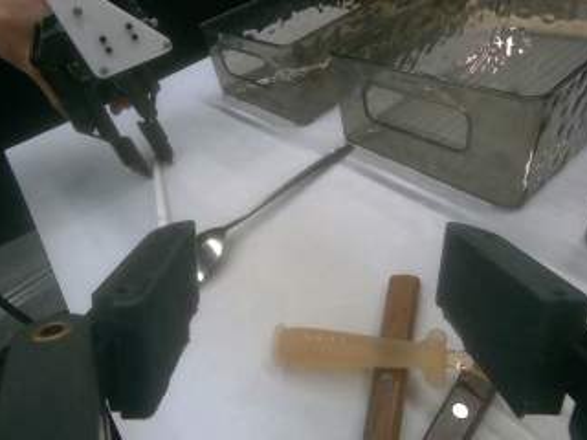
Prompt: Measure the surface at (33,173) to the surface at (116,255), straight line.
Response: 20 cm

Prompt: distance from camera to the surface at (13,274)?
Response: 128 cm

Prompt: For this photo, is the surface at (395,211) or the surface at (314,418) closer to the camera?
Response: The surface at (314,418)

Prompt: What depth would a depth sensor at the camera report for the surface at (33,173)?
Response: 41 cm

